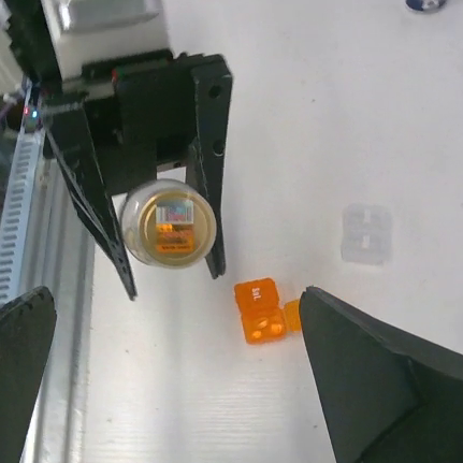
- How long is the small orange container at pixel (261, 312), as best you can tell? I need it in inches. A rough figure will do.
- 2 in.
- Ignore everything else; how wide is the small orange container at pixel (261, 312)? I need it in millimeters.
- 39 mm.
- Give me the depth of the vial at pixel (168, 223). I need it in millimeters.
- 203 mm.
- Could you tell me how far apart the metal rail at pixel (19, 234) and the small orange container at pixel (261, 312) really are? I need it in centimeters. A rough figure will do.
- 31 cm.
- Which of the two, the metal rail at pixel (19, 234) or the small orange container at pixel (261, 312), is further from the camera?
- The metal rail.
